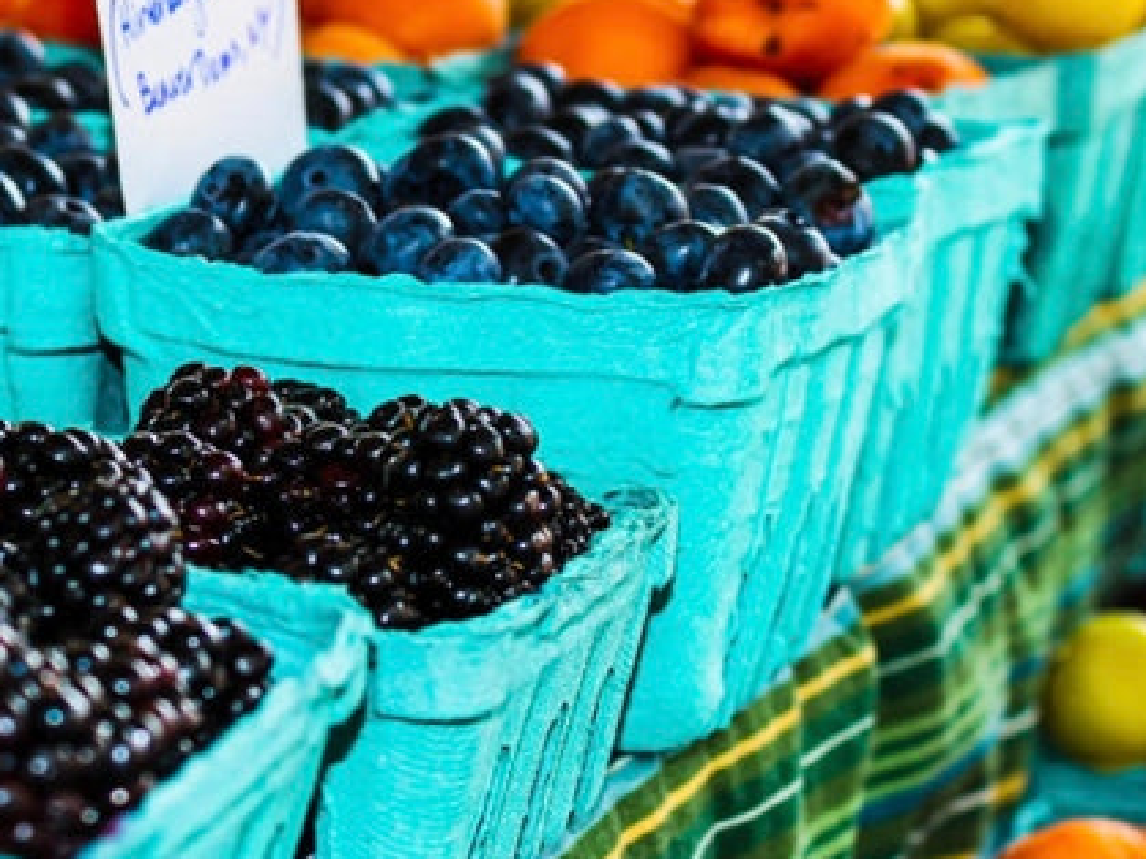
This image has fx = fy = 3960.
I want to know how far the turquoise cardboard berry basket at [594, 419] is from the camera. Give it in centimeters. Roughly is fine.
65 cm from the camera.

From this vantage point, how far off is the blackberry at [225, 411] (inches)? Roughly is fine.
Estimated at 24 in.

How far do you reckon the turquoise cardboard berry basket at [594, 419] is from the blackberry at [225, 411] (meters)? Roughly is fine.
Approximately 0.07 m.

